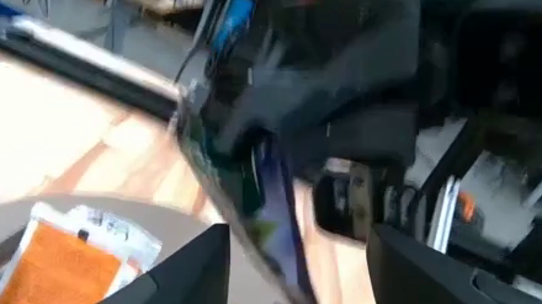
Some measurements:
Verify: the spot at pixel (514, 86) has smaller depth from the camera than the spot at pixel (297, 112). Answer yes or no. No
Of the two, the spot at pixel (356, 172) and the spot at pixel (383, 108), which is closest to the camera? spot at pixel (383, 108)
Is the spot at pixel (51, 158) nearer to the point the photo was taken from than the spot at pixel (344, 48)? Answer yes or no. No
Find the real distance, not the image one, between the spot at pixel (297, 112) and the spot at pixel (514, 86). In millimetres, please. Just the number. 87
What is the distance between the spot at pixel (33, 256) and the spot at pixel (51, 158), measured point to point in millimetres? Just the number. 222
